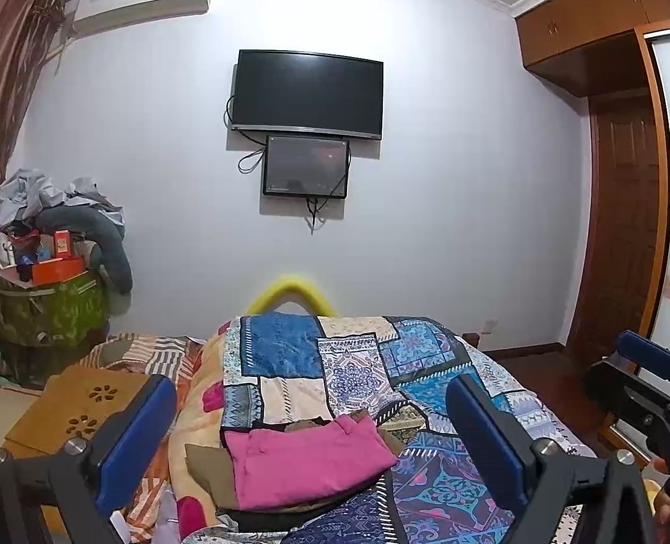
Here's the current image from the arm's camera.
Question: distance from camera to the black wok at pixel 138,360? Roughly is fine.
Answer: I don't see any black wok in this image.

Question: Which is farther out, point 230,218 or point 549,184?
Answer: My answer is point 549,184.

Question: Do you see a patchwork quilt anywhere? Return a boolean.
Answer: True

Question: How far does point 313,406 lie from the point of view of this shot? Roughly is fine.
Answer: That's 0.7 m.

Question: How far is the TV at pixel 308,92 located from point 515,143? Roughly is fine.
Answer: They're about 1.3 m apart.

